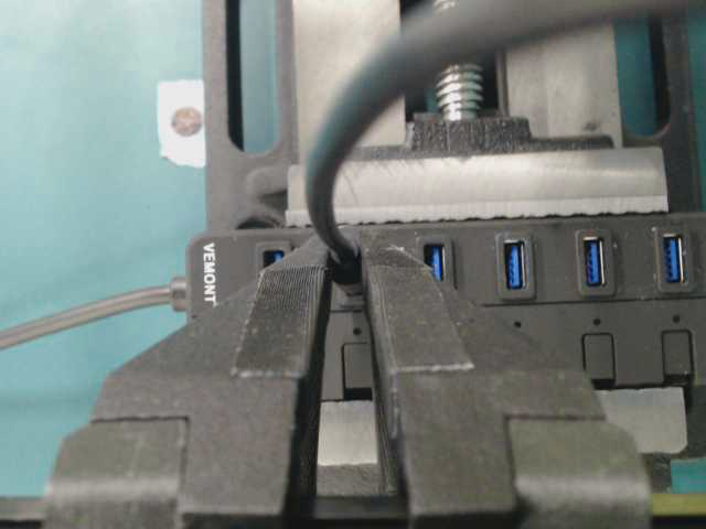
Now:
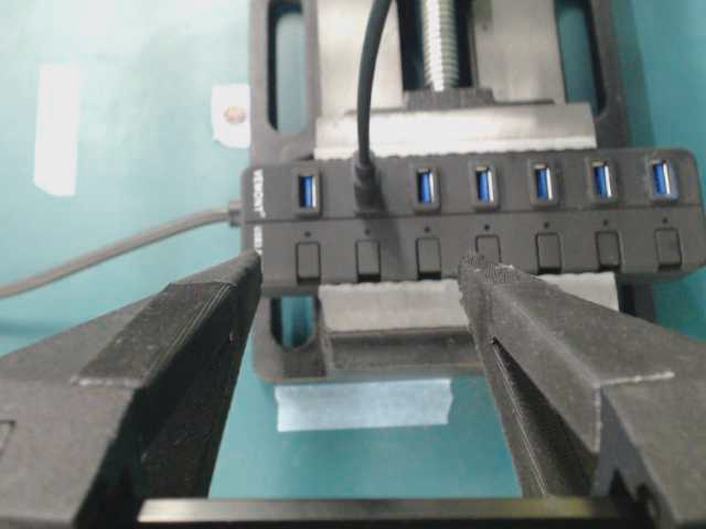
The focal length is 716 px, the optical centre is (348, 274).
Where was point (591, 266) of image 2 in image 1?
[655, 378]
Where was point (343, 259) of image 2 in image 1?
[327, 368]
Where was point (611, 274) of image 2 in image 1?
[679, 390]
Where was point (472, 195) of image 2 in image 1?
[499, 279]
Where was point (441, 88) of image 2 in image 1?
[459, 117]
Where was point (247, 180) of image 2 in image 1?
[195, 256]
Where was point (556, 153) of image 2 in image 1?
[614, 219]
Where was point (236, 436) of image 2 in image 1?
out of view
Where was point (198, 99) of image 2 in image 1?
[138, 101]
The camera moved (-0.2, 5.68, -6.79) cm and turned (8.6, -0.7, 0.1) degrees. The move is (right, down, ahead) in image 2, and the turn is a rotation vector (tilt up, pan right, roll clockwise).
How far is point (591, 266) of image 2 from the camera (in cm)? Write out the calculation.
In image 1: (655, 378)
Lens distortion: small
With the camera's turn undone = (655, 378) rotated by (-8.6, 0.7, -0.1) degrees = (676, 491)
Shift in y = 491 - 266 = 225 px
Pixels from centre = 491 - 274 = 217 px
Depth = (focal length × move down - pixels from centre × move ahead) / shift = (716 × 5.68 - 217 × (-6.79)) / 225 = (4066.88 - (-1473.43)) / 225 = 5540.31 / 225 = 24.6 cm
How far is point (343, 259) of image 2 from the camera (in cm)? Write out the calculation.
In image 1: (327, 368)
Lens distortion: small
With the camera's turn undone = (327, 368) rotated by (-8.6, 0.7, -0.1) degrees = (336, 480)
Shift in y = 480 - 259 = 221 px
Pixels from centre = 480 - 274 = 206 px
Depth = (focal length × move down - pixels from centre × move ahead) / shift = (716 × 5.68 - 206 × (-6.79)) / 221 = (4066.88 - (-1398.74)) / 221 = 5465.62 / 221 = 24.7 cm
